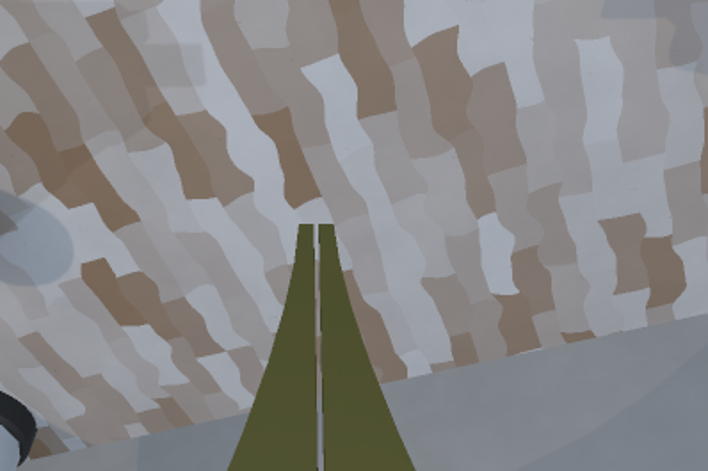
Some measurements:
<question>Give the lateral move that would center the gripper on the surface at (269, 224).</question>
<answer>2.2 centimeters to the left</answer>
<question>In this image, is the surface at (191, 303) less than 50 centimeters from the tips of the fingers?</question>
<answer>yes</answer>
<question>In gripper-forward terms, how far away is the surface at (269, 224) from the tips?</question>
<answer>20.9 centimeters</answer>
